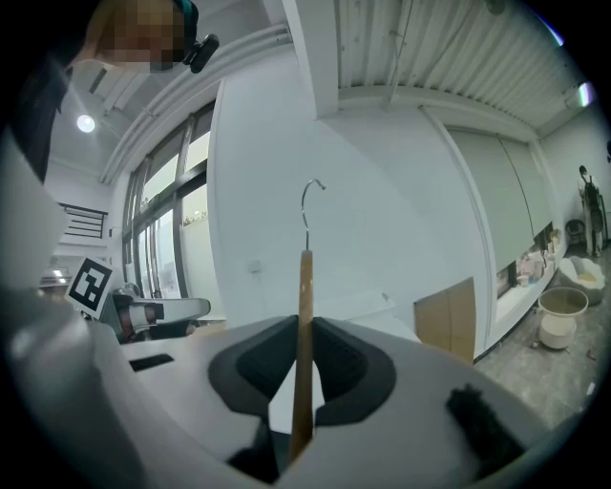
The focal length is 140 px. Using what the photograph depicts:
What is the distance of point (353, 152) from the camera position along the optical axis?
0.967 m

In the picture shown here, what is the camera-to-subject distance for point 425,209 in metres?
0.864

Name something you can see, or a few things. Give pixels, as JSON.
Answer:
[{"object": "wire hook", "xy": [304, 195]}]

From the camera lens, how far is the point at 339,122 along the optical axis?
39.52 inches

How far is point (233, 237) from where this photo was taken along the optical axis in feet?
3.412

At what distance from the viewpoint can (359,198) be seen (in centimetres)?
93.5

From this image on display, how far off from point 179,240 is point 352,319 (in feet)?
6.855

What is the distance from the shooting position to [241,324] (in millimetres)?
976

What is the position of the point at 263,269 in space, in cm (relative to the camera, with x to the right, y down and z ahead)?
(-31.8, 16.9, 98.8)

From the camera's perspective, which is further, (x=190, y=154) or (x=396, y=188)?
(x=190, y=154)

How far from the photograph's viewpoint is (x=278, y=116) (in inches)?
43.04

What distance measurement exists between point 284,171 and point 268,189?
18.4 centimetres

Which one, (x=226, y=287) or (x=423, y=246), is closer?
(x=423, y=246)

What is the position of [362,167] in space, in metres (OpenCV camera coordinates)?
(0.402, -0.579, 0.949)

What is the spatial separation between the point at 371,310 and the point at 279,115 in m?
1.702

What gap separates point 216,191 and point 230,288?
2.776ft

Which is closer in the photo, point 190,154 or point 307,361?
point 307,361

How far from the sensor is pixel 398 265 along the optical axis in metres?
0.865
